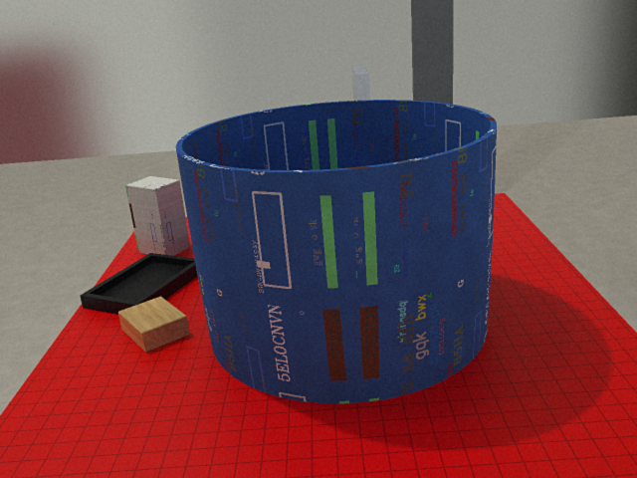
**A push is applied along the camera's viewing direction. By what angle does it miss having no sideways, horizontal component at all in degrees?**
68 deg

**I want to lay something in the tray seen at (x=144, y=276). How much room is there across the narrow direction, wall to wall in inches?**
2.4 in

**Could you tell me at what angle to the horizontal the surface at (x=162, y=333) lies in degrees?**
90 deg

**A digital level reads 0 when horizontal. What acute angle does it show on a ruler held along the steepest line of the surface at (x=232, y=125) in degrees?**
90 deg

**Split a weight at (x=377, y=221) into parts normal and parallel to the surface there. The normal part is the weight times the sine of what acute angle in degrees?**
0 deg

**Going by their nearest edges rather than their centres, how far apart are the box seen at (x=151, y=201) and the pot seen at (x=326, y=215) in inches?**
5.7 in

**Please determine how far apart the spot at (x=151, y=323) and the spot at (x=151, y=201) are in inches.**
8.3 in

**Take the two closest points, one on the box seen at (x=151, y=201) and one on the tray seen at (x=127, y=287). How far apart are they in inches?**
0.7 in

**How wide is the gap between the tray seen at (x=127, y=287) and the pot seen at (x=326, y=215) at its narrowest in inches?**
2.8 in

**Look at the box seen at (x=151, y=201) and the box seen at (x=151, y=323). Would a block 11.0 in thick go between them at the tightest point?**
no

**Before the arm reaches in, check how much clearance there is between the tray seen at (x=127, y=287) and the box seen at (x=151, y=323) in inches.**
0.4 in

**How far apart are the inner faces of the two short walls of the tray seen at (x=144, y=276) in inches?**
4.0 in

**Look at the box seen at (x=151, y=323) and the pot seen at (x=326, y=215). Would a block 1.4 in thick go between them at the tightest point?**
no

